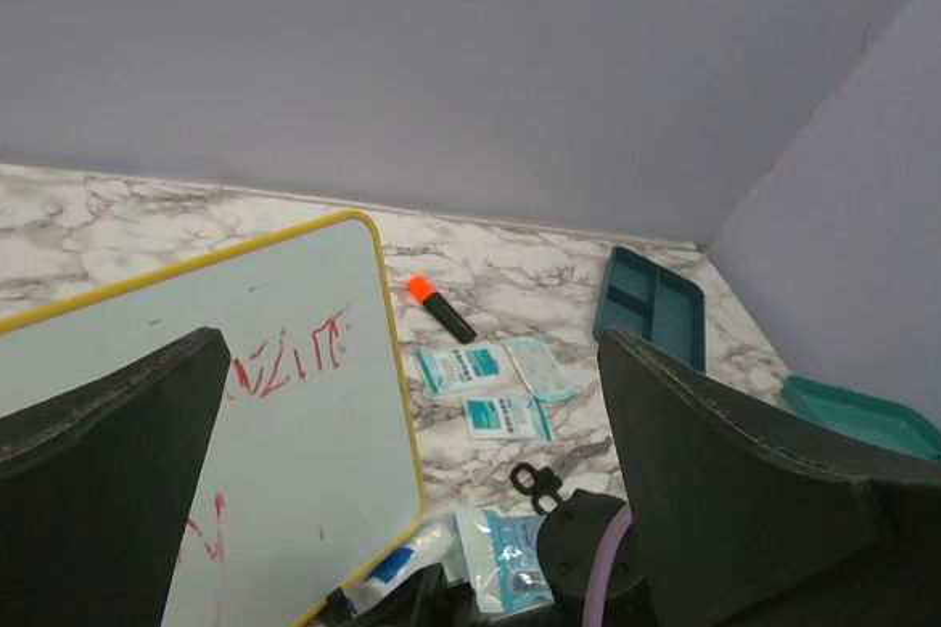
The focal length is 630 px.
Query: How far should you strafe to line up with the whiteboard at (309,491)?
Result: left: 3.4 inches
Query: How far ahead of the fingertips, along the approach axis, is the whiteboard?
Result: approx. 3.1 inches
